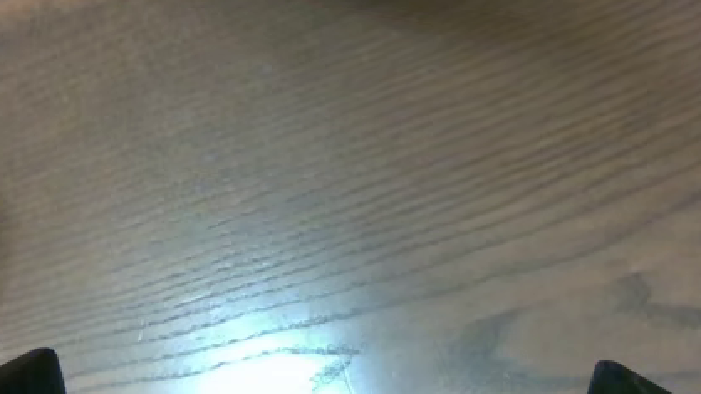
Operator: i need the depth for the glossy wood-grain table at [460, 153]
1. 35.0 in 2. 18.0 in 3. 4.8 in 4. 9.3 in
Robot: 4
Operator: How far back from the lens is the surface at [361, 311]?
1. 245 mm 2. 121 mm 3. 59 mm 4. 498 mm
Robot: 1
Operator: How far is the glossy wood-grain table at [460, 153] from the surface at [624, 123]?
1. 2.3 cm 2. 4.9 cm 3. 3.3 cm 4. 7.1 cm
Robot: 4
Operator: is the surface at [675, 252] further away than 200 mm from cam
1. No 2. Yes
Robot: 2
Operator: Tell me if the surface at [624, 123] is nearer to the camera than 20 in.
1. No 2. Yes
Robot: 2
